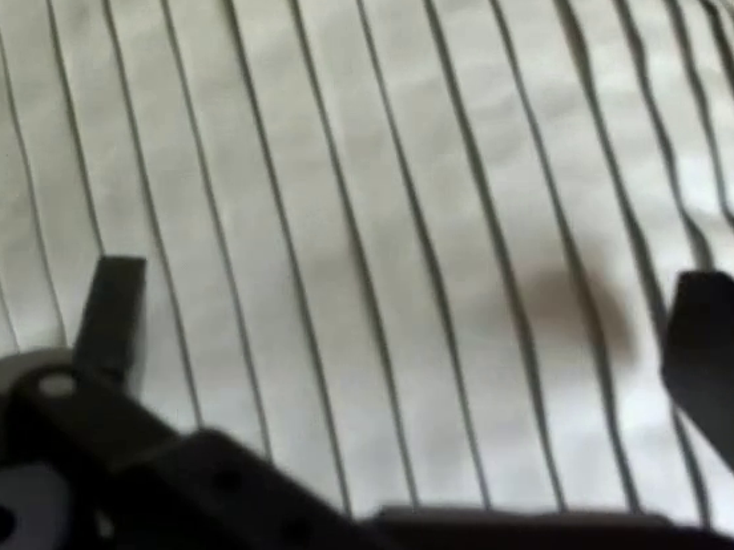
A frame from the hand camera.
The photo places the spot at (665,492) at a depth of 19.1 cm.
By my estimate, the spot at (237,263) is 19.5 cm from the camera.
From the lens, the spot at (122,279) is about 14.3 cm away.
